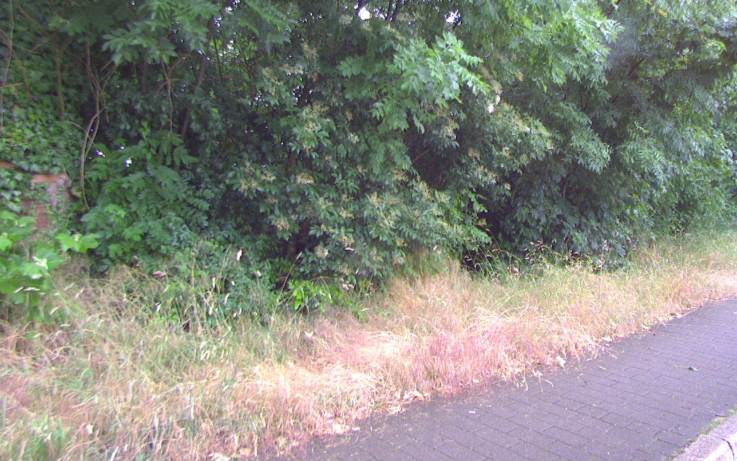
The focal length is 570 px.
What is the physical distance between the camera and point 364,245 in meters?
5.11

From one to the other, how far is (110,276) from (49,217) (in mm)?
571

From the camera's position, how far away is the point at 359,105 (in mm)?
4714

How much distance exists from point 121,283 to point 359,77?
232cm

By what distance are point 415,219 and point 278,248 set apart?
1668mm

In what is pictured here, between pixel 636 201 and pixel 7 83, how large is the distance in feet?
30.3

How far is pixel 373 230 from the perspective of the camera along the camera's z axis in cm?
464

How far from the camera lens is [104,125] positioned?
14.3 ft

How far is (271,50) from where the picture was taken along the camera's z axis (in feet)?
13.0

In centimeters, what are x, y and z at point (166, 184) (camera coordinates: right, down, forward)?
(-150, -34, 425)

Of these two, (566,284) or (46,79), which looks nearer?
(46,79)

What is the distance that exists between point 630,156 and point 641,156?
15 centimetres

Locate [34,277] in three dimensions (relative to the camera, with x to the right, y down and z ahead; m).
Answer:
(-1.86, 0.25, 3.22)

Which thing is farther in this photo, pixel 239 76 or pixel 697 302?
pixel 697 302

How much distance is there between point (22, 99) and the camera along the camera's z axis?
389 centimetres

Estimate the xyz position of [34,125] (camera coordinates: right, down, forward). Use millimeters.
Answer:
(-2343, -712, 3995)

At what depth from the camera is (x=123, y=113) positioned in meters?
4.21

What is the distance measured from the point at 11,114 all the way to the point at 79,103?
57 centimetres

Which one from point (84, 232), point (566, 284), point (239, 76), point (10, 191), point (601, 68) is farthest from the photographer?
point (601, 68)

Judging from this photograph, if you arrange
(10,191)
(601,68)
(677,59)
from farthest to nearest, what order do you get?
(677,59) > (601,68) > (10,191)

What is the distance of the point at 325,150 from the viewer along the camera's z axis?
4.86 metres

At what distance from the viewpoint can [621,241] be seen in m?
9.44

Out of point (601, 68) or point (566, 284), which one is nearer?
point (566, 284)
